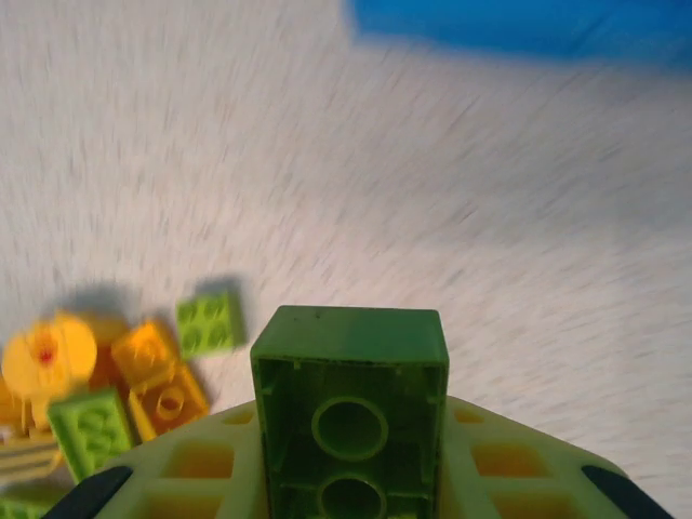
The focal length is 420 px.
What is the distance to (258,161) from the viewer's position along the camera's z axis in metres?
0.256

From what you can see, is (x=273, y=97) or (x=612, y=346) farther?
(x=273, y=97)

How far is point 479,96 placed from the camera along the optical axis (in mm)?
235

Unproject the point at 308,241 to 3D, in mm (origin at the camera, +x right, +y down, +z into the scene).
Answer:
(-23, -13, 246)

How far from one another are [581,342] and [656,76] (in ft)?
0.474

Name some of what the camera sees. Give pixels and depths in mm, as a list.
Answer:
- green brick (349, 400): 69 mm

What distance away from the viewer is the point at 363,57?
0.250 metres

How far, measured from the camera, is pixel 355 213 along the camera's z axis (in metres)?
0.242

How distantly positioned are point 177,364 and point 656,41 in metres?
0.283

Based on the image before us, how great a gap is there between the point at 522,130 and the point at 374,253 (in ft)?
0.344

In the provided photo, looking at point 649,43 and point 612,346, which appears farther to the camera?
point 612,346

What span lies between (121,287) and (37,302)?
0.064 metres

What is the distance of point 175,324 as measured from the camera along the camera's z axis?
0.257 meters

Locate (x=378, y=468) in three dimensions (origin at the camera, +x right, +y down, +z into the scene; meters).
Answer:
(0.005, 0.036, 0.073)

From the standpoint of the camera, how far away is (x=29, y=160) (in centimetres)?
28.9

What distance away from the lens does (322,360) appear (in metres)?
0.066

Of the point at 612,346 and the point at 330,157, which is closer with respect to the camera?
the point at 612,346

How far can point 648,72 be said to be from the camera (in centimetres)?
22.0
